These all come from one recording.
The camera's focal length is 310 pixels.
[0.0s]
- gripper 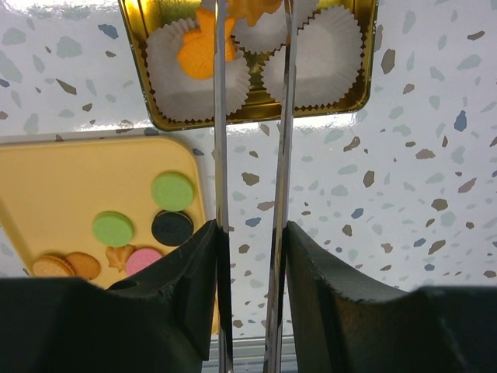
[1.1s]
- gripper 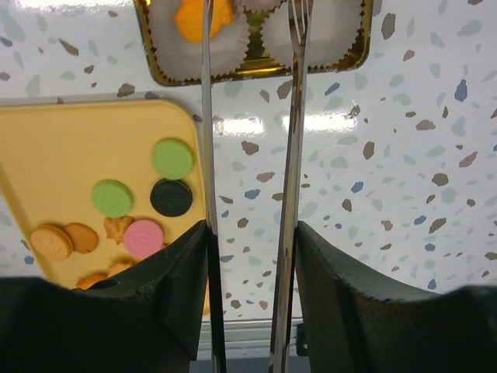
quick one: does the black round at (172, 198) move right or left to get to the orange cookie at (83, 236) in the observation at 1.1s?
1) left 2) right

1

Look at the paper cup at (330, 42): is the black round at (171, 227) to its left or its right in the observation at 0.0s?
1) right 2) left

2

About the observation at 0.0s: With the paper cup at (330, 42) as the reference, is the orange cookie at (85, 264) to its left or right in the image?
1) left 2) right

1

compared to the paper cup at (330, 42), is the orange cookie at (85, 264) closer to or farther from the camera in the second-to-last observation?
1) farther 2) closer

1

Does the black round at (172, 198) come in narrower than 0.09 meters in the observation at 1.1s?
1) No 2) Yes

2

